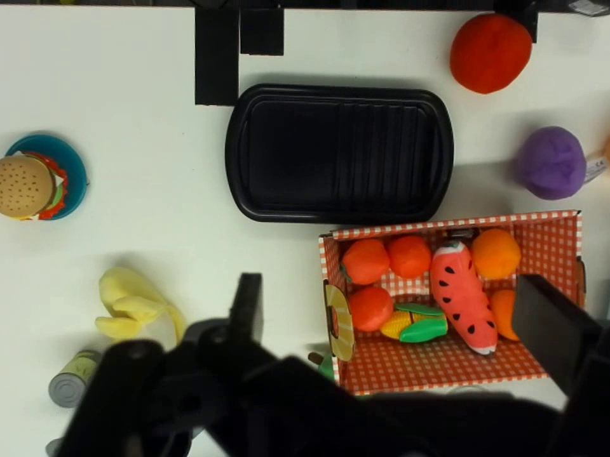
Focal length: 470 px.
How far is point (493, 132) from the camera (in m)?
0.55
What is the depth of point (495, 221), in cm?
47.0
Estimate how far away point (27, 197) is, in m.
0.49
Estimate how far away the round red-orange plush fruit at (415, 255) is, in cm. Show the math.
Real size ≈ 4.6 cm
Edge pixels: (390, 260), (431, 253)
Apparent size = √((431 - 390)² + (260 - 253)²) = 42 px
Distance from the camera = focal length × real size / apparent size = 470 × 4.6 / 42 = 51.5 cm
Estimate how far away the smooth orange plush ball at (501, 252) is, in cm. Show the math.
Real size ≈ 5.3 cm
Edge pixels: (472, 257), (519, 249)
Apparent size = √((519 - 472)² + (257 - 249)²) = 48 px
Distance from the camera = focal length × real size / apparent size = 470 × 5.3 / 48 = 51.9 cm
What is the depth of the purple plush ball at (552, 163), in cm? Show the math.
Real size ≈ 7.2 cm
Edge pixels: (532, 192), (574, 135)
Apparent size = √((574 - 532)² + (192 - 135)²) = 71 px
Distance from the camera = focal length × real size / apparent size = 470 × 7.2 / 71 = 47.7 cm
